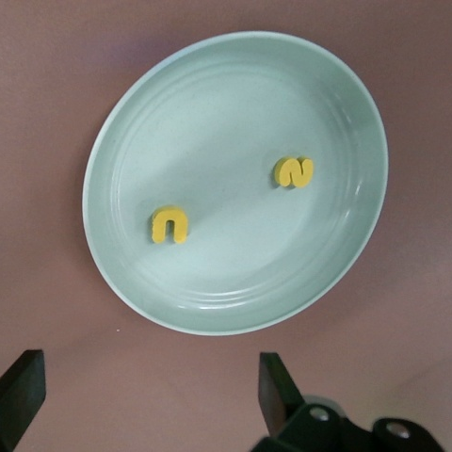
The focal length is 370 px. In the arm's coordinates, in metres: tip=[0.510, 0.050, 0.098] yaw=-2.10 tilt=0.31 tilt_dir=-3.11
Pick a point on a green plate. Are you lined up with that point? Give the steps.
Green plate: at (194, 140)
Where the gripper would land: (138, 266)
Gap right in the image ≈ 0.039 m
Gap up in the image ≈ 0.082 m
Image right, in the arm's axes = (cos(yaw), sin(yaw)) = (cos(-2.10), sin(-2.10)) = (-0.505, -0.863)
Image up, in the arm's axes = (-sin(yaw), cos(yaw)) = (0.863, -0.505)
Move = gap right × image right + gap up × image up = 0.039 × (-0.505, -0.863) + 0.082 × (0.863, -0.505) = (0.051, -0.075) m
New position = tip + move = (0.510, 0.050) + (0.051, -0.075) = (0.561, -0.025) m
Distance to move = √(0.051² + (-0.075)²) = 0.091 m
Lined up (within 0.02 m)? 0.091 ≥ 0.02, so no
